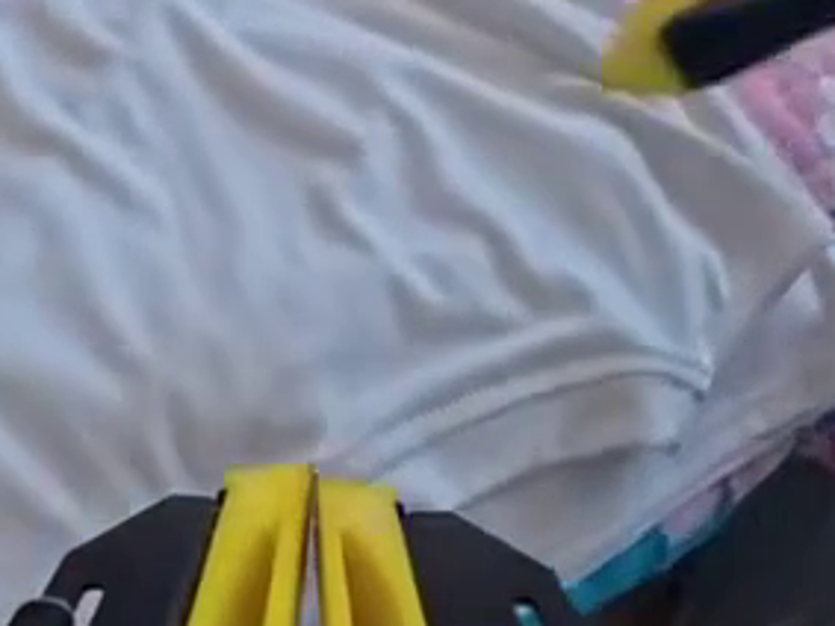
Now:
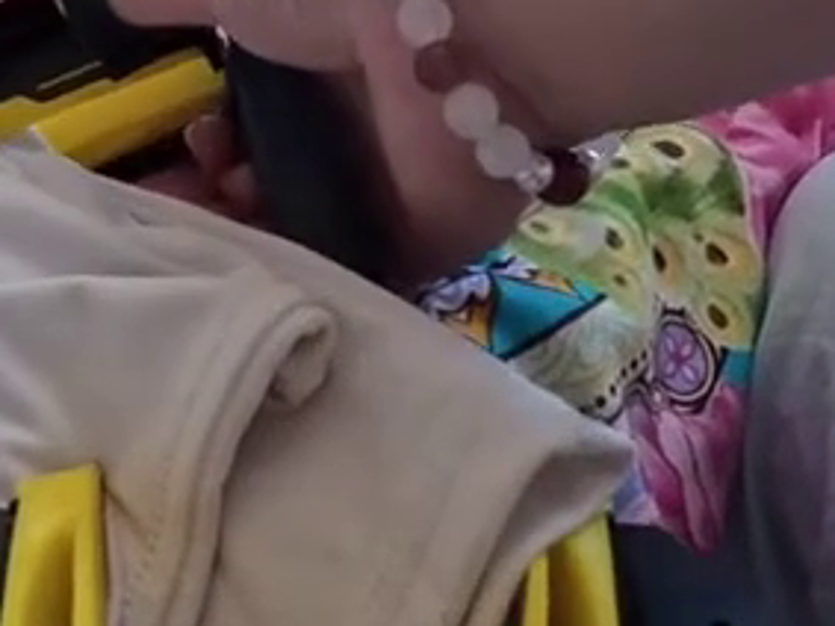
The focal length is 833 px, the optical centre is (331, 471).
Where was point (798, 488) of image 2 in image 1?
out of view
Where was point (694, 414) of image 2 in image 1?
out of view
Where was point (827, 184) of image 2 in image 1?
out of view
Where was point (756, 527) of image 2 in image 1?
out of view
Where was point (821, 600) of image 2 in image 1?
out of view
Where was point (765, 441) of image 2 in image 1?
out of view
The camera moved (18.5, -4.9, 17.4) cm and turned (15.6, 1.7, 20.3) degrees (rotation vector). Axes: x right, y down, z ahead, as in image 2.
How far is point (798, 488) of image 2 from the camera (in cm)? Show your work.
In image 1: out of view, so can't triangulate
Depth by eye ≈ 29.4 cm
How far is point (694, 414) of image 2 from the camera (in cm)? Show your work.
In image 1: out of view, so can't triangulate
Depth by eye ≈ 29.0 cm
